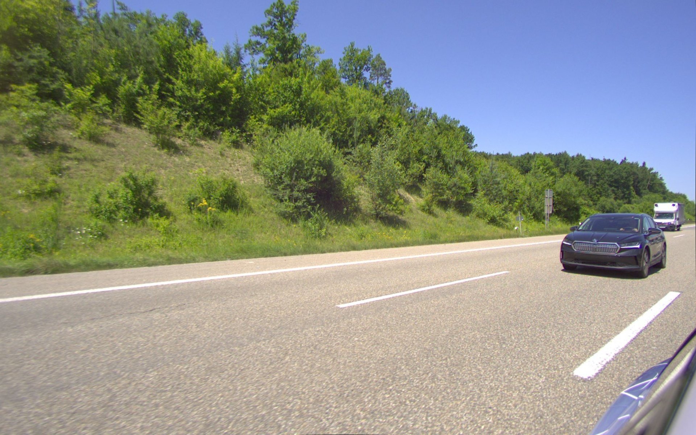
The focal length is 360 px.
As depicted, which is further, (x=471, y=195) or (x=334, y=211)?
(x=471, y=195)

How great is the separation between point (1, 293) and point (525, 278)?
421 inches

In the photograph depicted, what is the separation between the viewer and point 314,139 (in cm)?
1996

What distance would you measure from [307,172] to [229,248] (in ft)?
27.7

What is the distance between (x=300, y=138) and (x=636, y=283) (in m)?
15.6

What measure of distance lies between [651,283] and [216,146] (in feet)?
72.2

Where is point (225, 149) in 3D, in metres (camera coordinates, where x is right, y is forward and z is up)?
(-7.63, 23.31, 4.01)

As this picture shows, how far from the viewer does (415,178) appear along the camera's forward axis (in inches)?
1202

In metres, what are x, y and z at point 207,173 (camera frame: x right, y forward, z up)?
(-7.42, 19.71, 2.09)

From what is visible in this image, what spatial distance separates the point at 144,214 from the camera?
15072mm

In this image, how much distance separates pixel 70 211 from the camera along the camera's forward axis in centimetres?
1361

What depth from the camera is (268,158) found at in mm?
20500

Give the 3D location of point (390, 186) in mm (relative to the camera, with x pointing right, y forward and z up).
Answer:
(3217, 24733, 1790)

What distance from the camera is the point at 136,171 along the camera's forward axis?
17158 millimetres

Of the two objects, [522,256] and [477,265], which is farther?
[522,256]

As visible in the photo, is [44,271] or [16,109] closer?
[44,271]

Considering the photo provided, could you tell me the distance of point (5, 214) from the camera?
1204 cm

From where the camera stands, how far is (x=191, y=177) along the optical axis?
1860 cm

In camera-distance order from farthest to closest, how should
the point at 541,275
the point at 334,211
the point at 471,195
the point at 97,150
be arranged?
the point at 471,195 > the point at 334,211 > the point at 97,150 > the point at 541,275

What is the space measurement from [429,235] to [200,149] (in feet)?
47.6

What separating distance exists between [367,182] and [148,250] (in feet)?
48.7

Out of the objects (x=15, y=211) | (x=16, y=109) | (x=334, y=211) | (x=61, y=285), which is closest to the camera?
(x=61, y=285)

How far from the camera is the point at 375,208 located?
79.0ft
